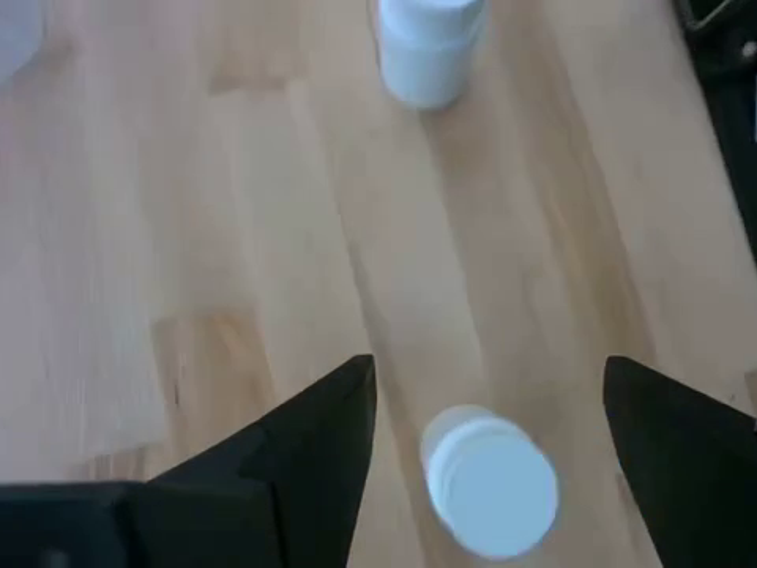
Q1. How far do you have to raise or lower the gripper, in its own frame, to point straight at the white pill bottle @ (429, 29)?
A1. Shift 8.2 cm up.

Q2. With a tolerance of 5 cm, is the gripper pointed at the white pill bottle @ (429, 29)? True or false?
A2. False

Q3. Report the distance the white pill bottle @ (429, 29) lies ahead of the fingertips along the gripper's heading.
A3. The white pill bottle @ (429, 29): 11.5 cm.

